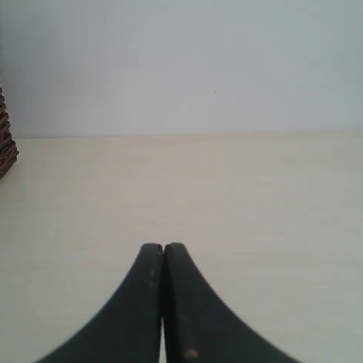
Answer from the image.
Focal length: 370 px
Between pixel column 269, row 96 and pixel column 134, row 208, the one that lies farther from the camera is pixel column 269, row 96.
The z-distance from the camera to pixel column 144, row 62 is 59.8 centimeters.
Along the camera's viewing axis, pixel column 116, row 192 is 50.6 centimeters out.
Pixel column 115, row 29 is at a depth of 56.6 centimeters.
